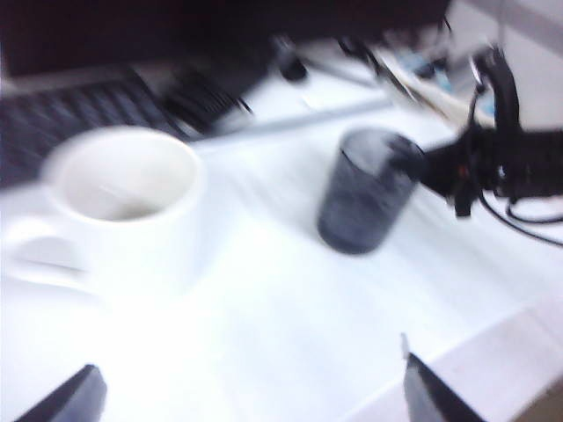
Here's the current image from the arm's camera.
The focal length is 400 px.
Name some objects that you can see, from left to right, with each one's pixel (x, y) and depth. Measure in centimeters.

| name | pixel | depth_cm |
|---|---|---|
| black keyboard | [32, 125] | 38.9 |
| black monitor | [37, 36] | 32.3 |
| white mug | [123, 222] | 21.0 |

